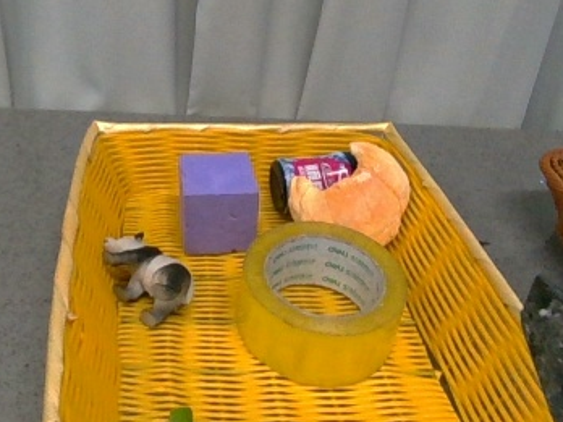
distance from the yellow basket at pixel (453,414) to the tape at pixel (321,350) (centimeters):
9.4
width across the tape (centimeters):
10.0
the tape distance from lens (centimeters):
39.7
